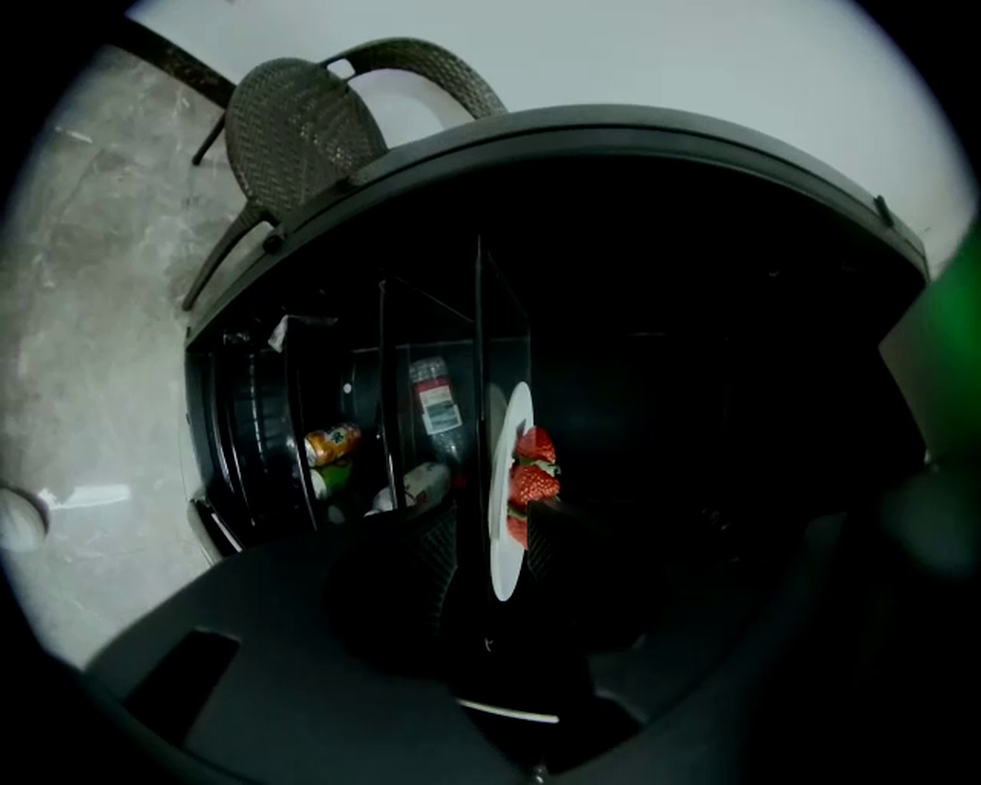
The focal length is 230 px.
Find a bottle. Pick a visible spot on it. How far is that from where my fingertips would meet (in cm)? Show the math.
Where the fingertips would meet: pixel (507, 497), depth: about 11.0 cm
Bottle: pixel (431, 374), depth: about 38.0 cm
Ahead = object depth - fingertip depth = 38.0 - 11.0 = 27.0 cm
Right of the fingertips: about -11.0 cm
Down from the fingertips: about -8.1 cm
Total distance = sqrt(ahead^2 + right^2 + down^2) = sqrt(27.0^2 + (-11.0)^2 + (-8.1)^2) = 30.3 cm
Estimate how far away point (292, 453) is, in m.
0.37
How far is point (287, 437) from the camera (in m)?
0.37
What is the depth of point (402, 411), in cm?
39.1
